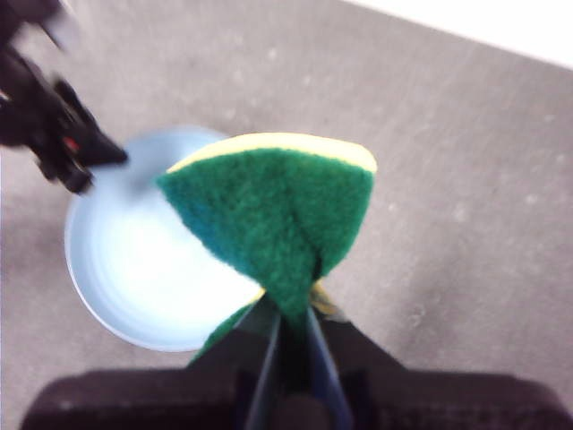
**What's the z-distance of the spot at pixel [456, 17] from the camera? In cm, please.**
65

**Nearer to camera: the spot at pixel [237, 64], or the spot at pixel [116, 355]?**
spot at pixel [116, 355]

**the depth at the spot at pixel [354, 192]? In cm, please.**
12

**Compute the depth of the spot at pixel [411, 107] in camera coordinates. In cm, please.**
56

